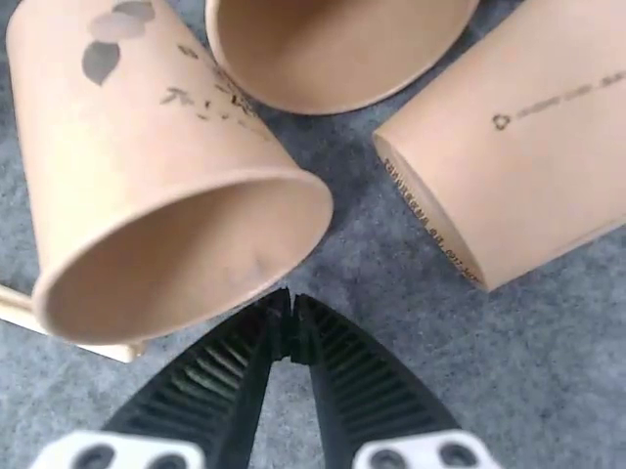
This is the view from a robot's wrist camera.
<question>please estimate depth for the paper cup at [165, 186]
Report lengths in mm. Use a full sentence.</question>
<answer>From the lens, the paper cup at [165, 186] is about 81 millimetres away.</answer>
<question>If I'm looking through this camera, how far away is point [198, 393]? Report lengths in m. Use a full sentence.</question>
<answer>The z-distance from the camera to point [198, 393] is 0.089 metres.</answer>
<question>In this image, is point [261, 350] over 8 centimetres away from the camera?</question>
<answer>Yes</answer>
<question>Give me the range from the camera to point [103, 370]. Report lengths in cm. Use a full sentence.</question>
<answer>The distance between the lens and point [103, 370] is 14.9 centimetres.</answer>
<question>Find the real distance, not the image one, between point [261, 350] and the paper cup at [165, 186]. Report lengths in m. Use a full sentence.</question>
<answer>The distance of point [261, 350] from the paper cup at [165, 186] is about 0.047 metres.</answer>
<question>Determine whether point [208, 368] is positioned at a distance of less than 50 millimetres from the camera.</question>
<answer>No</answer>
